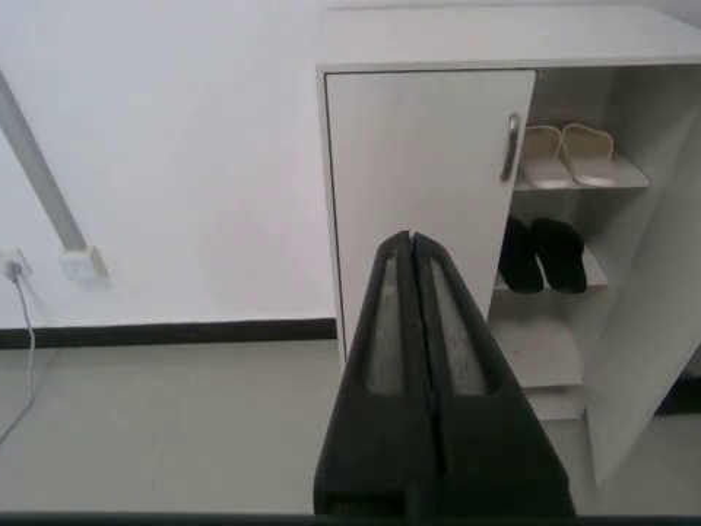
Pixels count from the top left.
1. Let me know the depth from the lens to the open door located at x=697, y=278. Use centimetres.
63.2 cm.
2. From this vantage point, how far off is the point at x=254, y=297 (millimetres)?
1154 mm.
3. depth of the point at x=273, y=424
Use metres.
1.075 m.
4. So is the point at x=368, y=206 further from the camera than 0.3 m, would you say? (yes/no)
Yes.
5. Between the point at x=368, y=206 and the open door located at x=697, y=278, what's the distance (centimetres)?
46.1 cm.
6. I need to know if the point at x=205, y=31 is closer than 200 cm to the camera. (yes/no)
Yes.
